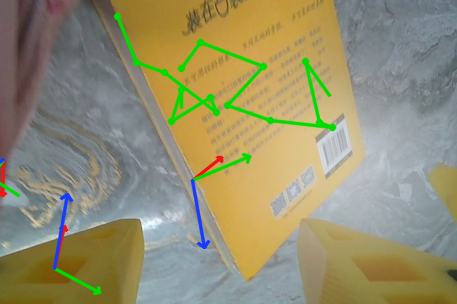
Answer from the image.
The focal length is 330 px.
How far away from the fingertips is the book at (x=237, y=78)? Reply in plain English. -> Looks like 9.9 centimetres.
